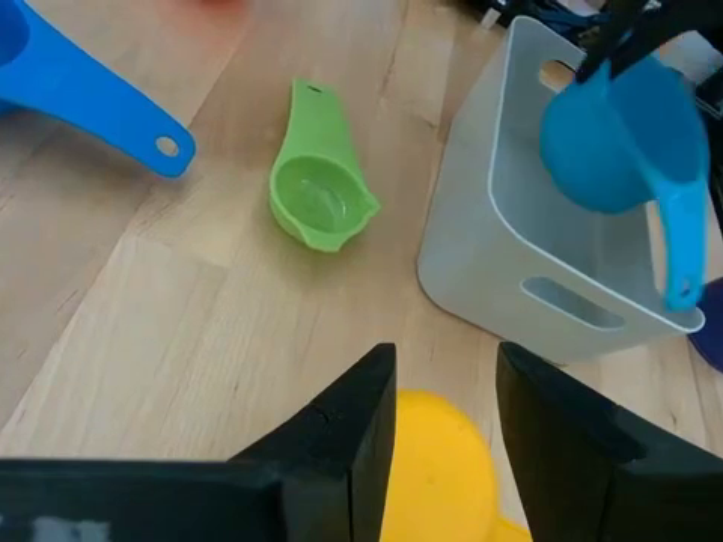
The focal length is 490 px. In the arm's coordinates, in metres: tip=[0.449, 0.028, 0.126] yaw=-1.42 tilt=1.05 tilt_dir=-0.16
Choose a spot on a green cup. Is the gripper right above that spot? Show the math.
Green cup: at (326, 205)
Going straight down, the gripper lands at: (285, 479)
Gap right in the image ≈ -0.002 m
Gap up in the image ≈ 0.138 m
Image right, in the arm's axes = (cos(yaw), sin(yaw)) = (cos(-1.42), sin(-1.42)) = (0.150, -0.989)
Image up, in the arm's axes = (-sin(yaw), cos(yaw)) = (0.989, 0.150)
Move = gap right × image right + gap up × image up = -0.002 × (0.150, -0.989) + 0.138 × (0.989, 0.150) = (0.136, 0.023) m
New position = tip + move = (0.449, 0.028) + (0.136, 0.023) = (0.585, 0.051) m
Distance to move = √(0.136² + 0.023²) = 0.138 m
Lined up (within 0.02 m)? 0.138 ≥ 0.02, so no
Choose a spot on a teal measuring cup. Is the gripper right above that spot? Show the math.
Teal measuring cup: at (624, 142)
Going straight down, the gripper lands at: (285, 479)
Gap right in the image ≈ 0.123 m
Gap up in the image ≈ 0.154 m
Image right, in the arm's axes = (cos(yaw), sin(yaw)) = (cos(-1.42), sin(-1.42)) = (0.150, -0.989)
Image up, in the arm's axes = (-sin(yaw), cos(yaw)) = (0.989, 0.150)
Move = gap right × image right + gap up × image up = 0.123 × (0.150, -0.989) + 0.154 × (0.989, 0.150) = (0.171, -0.099) m
New position = tip + move = (0.449, 0.028) + (0.171, -0.099) = (0.620, -0.071) m
Distance to move = √(0.171² + (-0.099)²) = 0.198 m
Lined up (within 0.02 m)? 0.198 ≥ 0.02, so no
